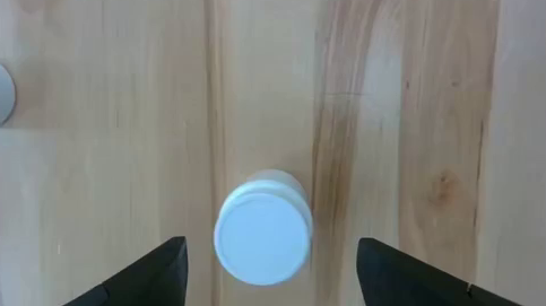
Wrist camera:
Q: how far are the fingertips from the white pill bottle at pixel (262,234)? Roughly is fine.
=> About 3 centimeters.
